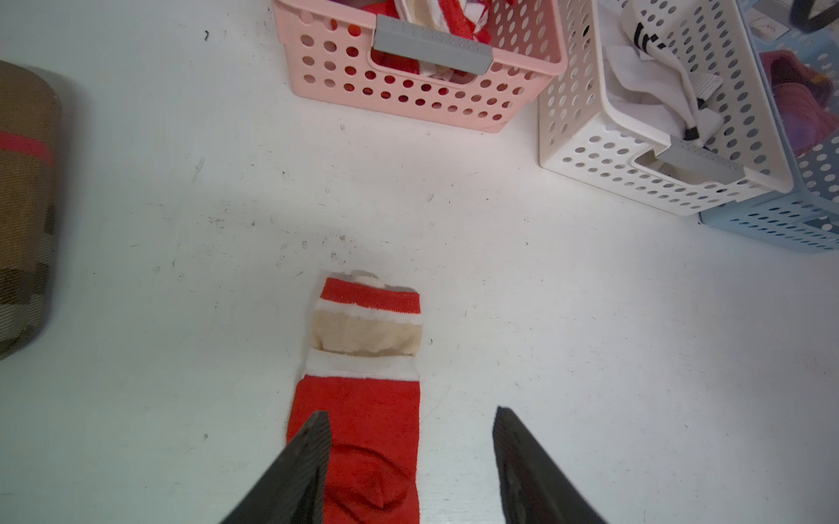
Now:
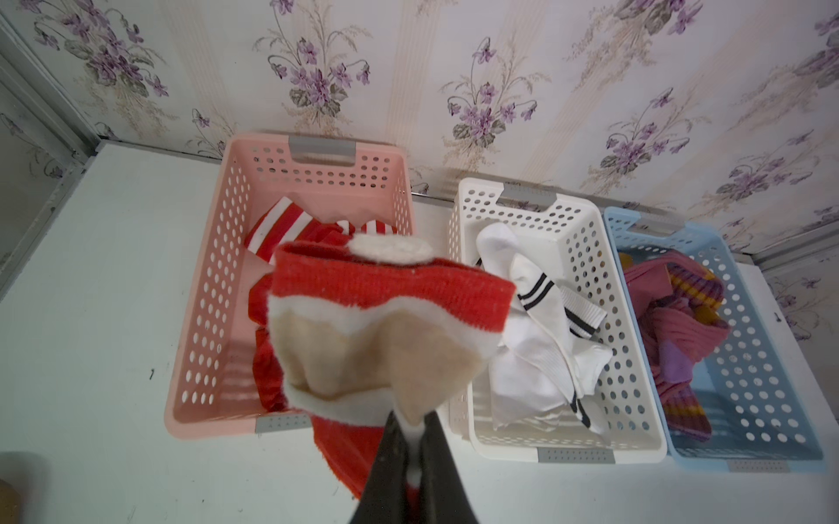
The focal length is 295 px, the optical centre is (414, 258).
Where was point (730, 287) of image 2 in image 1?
[836, 94]
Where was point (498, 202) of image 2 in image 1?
out of view
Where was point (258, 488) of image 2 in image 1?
[345, 175]
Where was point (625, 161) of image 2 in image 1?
out of view
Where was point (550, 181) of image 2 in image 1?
out of view
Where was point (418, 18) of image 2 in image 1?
out of view
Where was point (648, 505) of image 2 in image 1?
[729, 280]
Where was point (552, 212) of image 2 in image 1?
out of view
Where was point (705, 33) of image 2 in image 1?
out of view
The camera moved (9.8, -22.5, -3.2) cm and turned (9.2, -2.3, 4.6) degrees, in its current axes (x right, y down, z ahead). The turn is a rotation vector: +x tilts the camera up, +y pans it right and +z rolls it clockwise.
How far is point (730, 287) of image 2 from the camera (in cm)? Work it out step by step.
Match in image 1: (836, 94)
Lens distortion: small, but non-square pixels can throw off triangulation
Depth ≈ 42.6 cm
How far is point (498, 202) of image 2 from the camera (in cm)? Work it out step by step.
Match in image 1: out of view, so can't triangulate
Depth ≈ 43.1 cm
